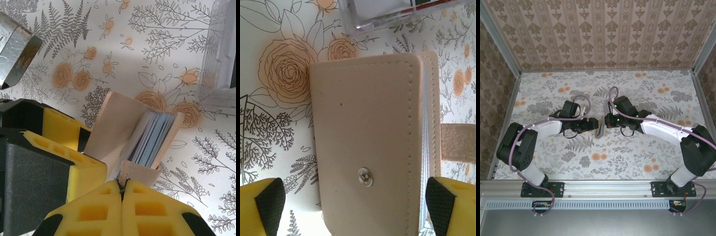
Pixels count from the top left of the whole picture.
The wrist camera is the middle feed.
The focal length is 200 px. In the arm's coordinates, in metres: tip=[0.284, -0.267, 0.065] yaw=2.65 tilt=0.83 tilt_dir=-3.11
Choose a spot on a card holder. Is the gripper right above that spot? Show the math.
Card holder: at (365, 133)
Spot straight below the gripper: (301, 162)
Error right in the image ≈ 0.006 m
Error up in the image ≈ 0.025 m
Image right, in the arm's axes = (cos(yaw), sin(yaw)) = (cos(2.65), sin(2.65)) = (-0.882, 0.472)
Image up, in the arm's axes = (-sin(yaw), cos(yaw)) = (-0.472, -0.882)
Move = error right × image right + error up × image up = 0.006 × (-0.882, 0.472) + 0.025 × (-0.472, -0.882) = (-0.017, -0.019) m
New position = tip + move = (0.284, -0.267) + (-0.017, -0.019) = (0.267, -0.286) m
Distance to move = √((-0.017)² + (-0.019)²) = 0.025 m
Lined up (within 0.02 m)? 0.025 ≥ 0.02, so no
